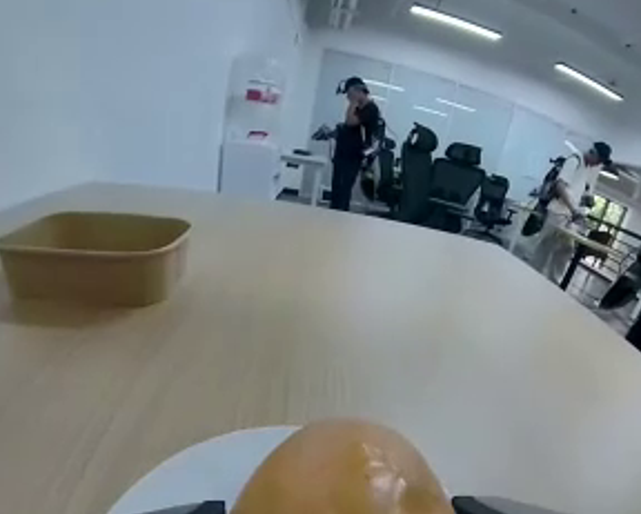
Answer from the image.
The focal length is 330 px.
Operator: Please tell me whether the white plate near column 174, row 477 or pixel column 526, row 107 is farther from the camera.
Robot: Pixel column 526, row 107 is more distant.
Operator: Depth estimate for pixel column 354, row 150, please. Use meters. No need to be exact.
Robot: Around 3.02 m.
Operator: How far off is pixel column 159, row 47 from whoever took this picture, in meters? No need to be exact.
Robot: 0.90 m, roughly.
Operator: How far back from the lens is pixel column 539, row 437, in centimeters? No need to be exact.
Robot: Looks like 17 cm.
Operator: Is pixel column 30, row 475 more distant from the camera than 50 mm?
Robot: yes
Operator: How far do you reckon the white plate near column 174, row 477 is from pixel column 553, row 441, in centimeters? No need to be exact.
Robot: I get 22 cm.
